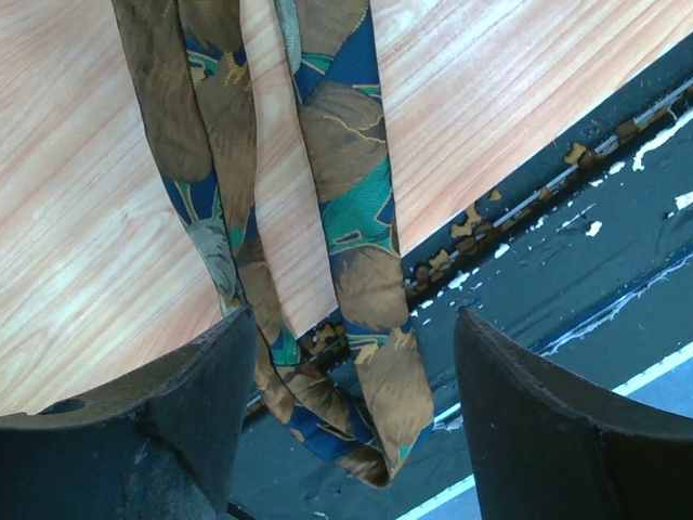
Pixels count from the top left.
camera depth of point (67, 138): 6.7 inches
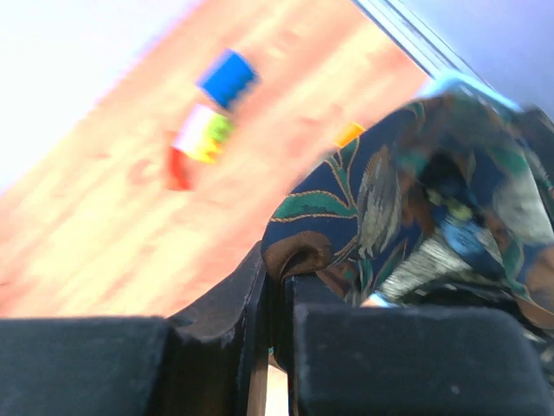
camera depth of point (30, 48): 18.5 inches
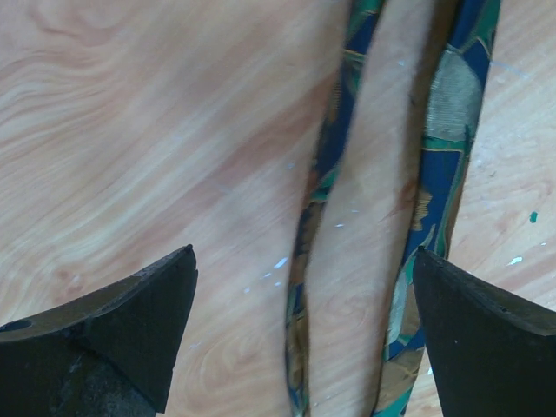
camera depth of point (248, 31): 6.6 inches
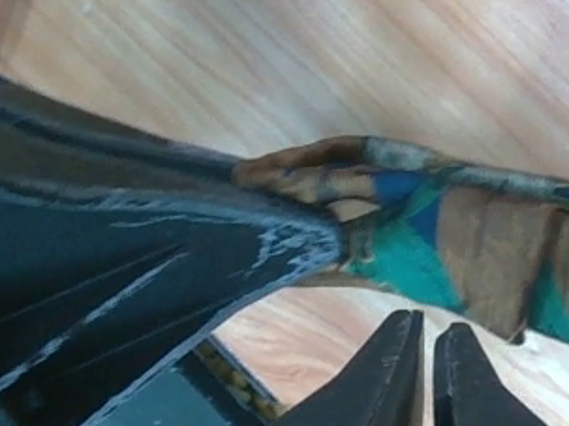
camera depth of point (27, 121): 6.3 inches
